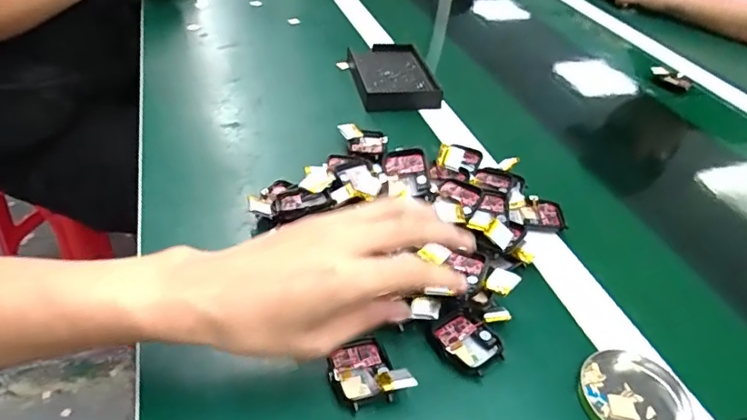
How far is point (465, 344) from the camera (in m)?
0.35
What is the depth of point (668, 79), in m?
0.76
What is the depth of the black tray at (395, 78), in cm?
66.6
